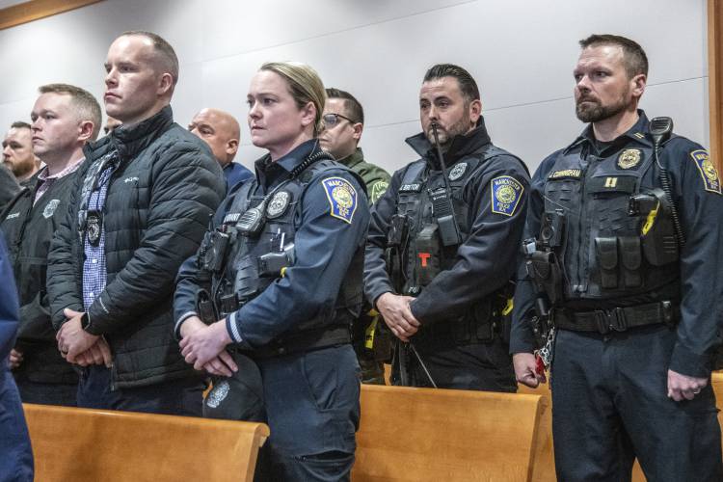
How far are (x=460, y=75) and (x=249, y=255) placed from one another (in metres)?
1.46

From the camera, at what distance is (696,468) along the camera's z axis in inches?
89.2

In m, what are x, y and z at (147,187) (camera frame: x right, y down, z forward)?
(-0.69, -0.17, 2.69)

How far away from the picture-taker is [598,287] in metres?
2.43

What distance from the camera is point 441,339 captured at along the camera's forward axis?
295cm

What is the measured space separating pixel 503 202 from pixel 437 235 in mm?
267

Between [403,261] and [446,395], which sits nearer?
[446,395]

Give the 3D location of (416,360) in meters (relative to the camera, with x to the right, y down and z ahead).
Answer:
(0.20, 0.44, 3.04)

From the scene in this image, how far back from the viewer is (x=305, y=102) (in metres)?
2.46

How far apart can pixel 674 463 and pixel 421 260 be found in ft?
3.62

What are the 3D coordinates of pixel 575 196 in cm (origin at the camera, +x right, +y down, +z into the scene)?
(66, -14, 255)

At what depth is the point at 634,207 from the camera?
2385 mm

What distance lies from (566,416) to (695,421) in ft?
1.19

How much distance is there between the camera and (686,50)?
3822 millimetres

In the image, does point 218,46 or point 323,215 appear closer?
point 323,215

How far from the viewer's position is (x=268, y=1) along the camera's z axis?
18.7 ft

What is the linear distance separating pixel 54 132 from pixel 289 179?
160 centimetres

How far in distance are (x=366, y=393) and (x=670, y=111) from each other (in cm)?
222

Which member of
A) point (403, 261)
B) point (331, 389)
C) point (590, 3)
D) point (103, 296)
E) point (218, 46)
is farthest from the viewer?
point (218, 46)

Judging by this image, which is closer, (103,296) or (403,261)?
(103,296)

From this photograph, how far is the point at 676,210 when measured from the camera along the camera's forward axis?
240 centimetres

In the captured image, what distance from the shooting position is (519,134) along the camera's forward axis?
174 inches

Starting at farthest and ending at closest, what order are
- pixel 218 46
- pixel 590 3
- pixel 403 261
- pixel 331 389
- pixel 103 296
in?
pixel 218 46, pixel 590 3, pixel 403 261, pixel 103 296, pixel 331 389
